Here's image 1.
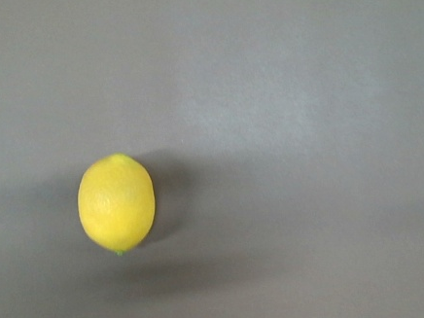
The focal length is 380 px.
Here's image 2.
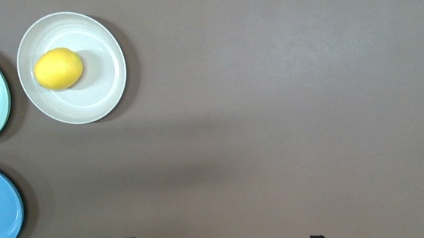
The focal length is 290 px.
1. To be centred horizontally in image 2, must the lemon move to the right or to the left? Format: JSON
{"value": "right"}
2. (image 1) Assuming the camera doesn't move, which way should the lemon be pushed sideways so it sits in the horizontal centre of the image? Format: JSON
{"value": "right"}
